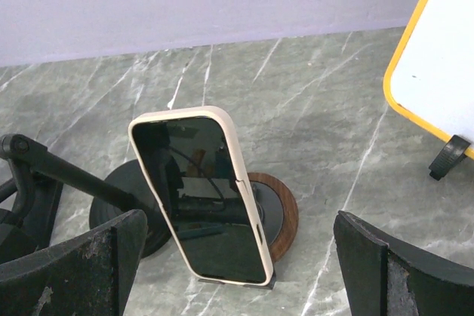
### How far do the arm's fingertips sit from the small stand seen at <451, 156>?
Distance from the fingertips to the small stand seen at <451, 156>: 182 mm.

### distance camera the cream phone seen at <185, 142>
Seen from the camera, the cream phone seen at <185, 142> lies at a depth of 209 mm.

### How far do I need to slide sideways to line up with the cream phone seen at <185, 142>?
Lining my fingers up with the cream phone seen at <185, 142> takes a sideways move of 37 mm to the left.

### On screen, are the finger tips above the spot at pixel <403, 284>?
Yes.

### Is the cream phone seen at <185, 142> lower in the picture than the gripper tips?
No.

